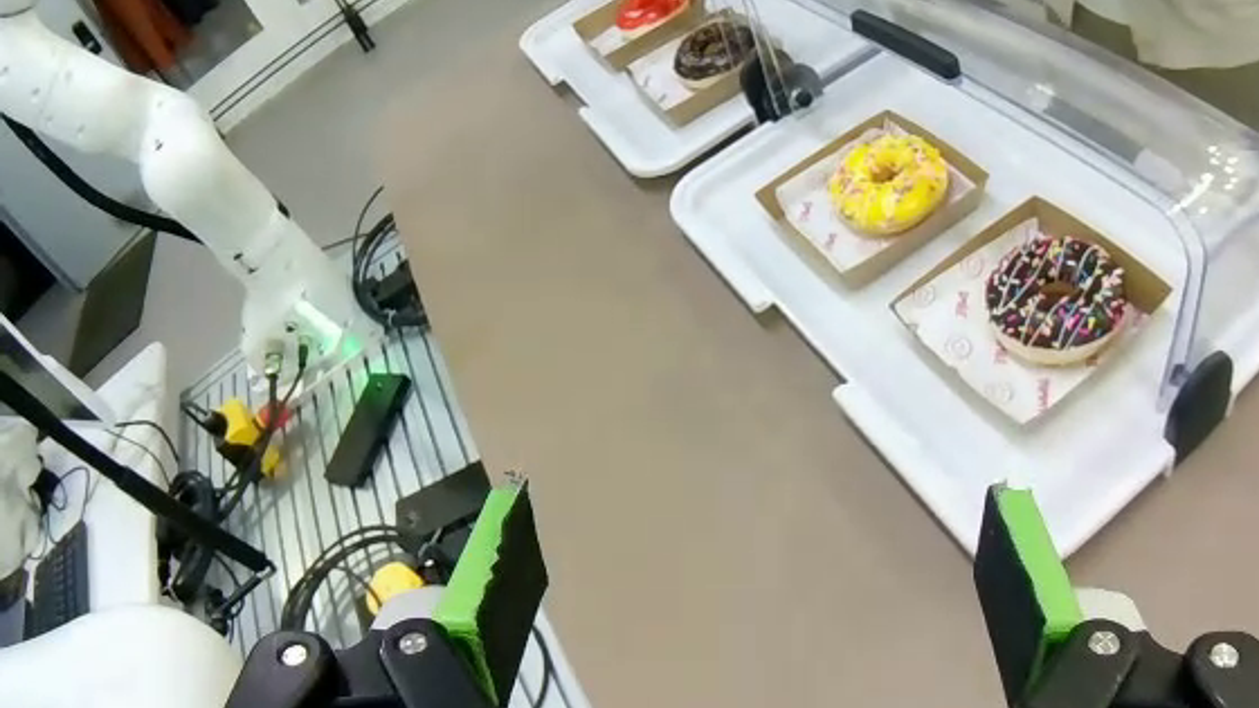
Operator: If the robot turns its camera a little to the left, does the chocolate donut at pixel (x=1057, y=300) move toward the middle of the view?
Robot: no
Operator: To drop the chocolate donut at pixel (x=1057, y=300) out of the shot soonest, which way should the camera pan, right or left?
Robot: left
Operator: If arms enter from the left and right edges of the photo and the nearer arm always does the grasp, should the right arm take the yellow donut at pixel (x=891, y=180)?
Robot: yes
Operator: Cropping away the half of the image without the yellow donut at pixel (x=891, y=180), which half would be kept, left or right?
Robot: right
